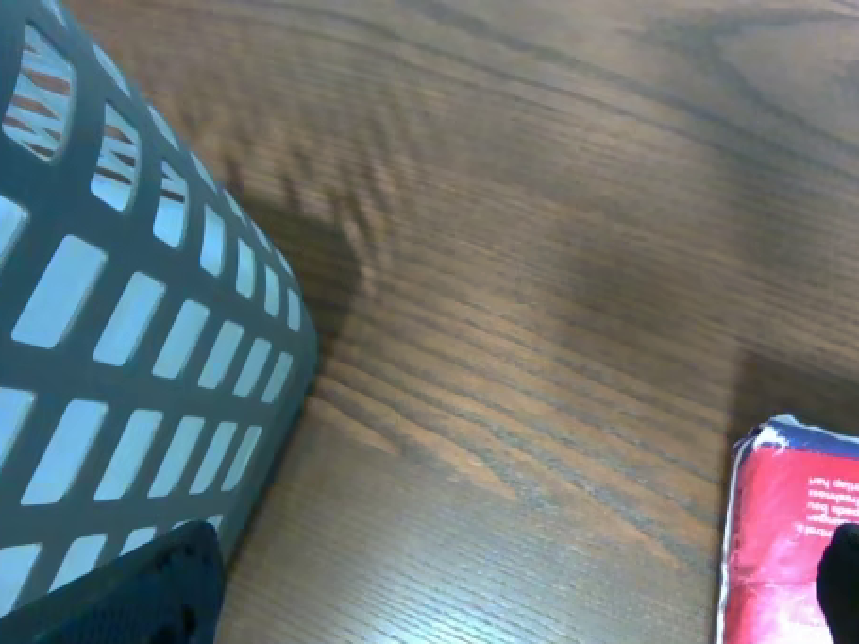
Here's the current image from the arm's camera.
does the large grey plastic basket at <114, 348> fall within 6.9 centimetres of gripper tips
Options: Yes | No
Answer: No
